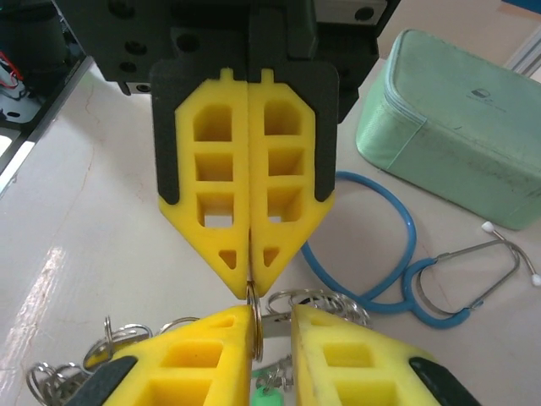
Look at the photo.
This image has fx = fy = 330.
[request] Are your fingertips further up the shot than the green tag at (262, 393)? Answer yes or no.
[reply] yes
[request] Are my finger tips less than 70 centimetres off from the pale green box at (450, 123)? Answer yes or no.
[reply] yes
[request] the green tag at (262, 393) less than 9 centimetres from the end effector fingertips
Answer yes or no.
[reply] no
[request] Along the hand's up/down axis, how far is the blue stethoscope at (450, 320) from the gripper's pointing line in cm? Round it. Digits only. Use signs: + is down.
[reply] +17
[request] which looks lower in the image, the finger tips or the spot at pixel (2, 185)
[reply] the finger tips
